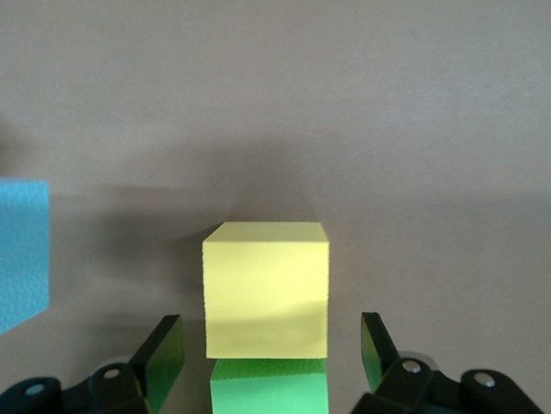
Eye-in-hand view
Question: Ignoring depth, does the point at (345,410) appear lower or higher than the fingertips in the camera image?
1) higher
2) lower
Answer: 2

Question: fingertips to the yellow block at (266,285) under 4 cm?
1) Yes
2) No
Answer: 1

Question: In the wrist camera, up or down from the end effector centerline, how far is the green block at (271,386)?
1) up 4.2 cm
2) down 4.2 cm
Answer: 2

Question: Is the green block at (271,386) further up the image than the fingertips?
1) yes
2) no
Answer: 2

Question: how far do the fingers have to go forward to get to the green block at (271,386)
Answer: 1.5 cm

